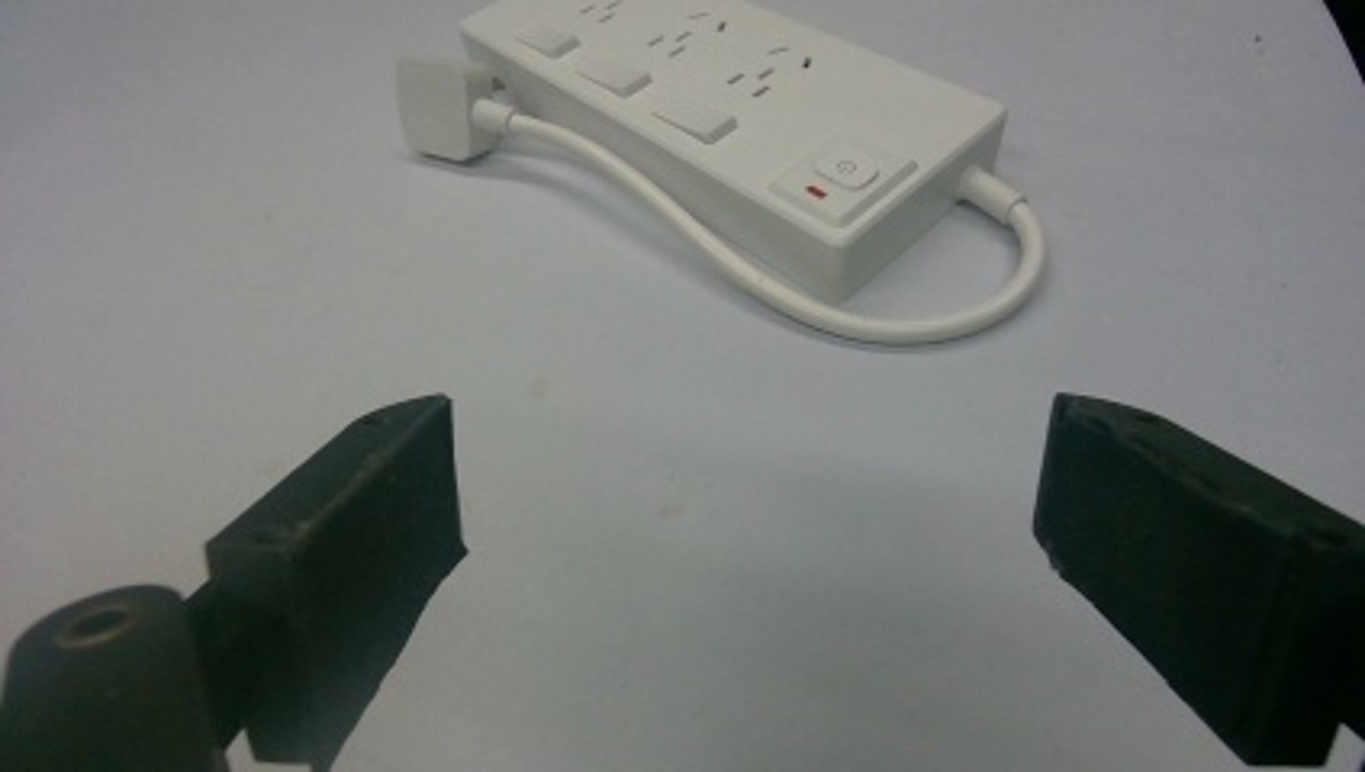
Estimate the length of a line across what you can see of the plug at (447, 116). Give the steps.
True size: about 3.6 cm
Endpoints: (447, 59), (447, 159)
Size in the image = 159 - 59 = 100 px
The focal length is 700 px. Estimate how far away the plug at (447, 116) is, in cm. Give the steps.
Depth = focal length * true size / size in the image = 700 * 3.6 / 100 = 25.2 cm
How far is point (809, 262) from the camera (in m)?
0.209
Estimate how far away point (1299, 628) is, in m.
0.063
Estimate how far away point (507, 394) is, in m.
0.208
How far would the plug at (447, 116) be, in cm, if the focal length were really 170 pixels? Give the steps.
Depth = focal length * true size / size in the image = 170 * 3.6 / 100 = 6.1 cm
